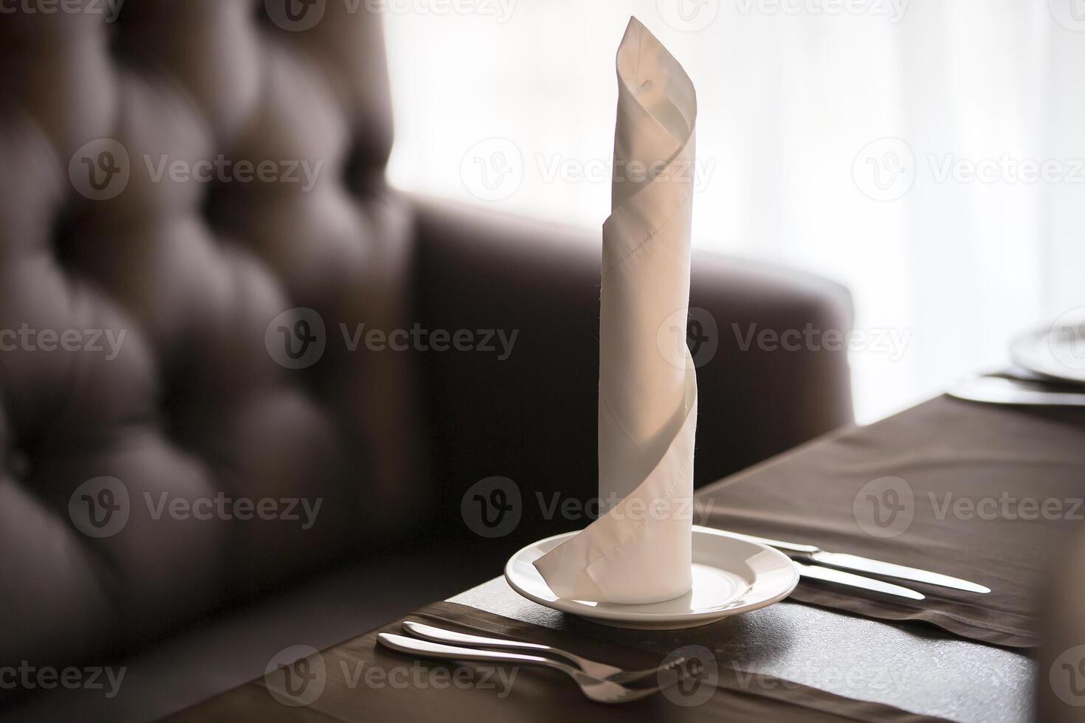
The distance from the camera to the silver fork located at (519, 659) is 88 cm.
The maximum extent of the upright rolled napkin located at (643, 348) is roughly 32 cm.
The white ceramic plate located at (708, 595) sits 95 cm from the camera.
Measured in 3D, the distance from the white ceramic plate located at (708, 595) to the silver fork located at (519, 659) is 14 cm.
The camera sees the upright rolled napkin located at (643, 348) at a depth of 91 cm.
